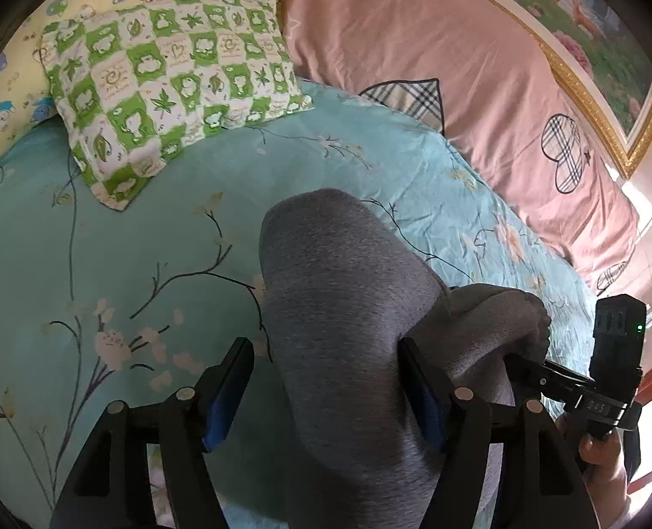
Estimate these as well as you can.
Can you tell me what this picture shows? Black grippers are over a crumpled grey garment on a bed with a teal floral sheet, with patterned and pink pillows around it.
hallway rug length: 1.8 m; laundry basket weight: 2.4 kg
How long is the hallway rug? 1.8 m
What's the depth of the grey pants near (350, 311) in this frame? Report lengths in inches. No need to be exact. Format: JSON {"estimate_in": 4}
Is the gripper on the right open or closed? Its jaws are open.
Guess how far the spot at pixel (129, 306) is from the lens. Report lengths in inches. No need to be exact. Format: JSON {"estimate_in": 5}
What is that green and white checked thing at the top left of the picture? A pillow
